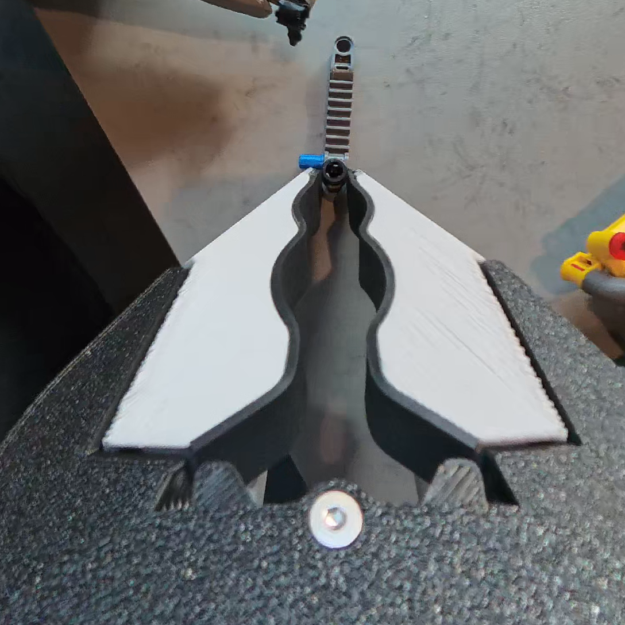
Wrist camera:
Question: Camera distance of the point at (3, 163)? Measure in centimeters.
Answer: The camera is 23.9 centimeters from the point at (3, 163).

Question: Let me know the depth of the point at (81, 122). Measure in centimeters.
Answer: The depth is 24.1 centimeters.

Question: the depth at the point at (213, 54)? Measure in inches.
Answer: Maybe 5.8 inches.

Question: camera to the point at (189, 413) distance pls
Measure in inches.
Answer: Depth: 2.8 inches.

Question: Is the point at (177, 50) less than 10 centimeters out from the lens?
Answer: No.

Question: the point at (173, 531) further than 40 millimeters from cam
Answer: Yes.

